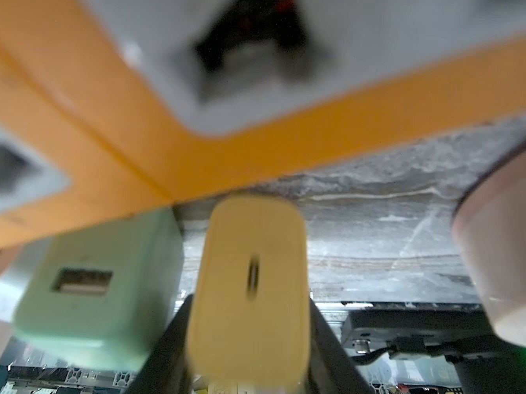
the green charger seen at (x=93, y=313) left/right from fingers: Left by 3.6 centimeters
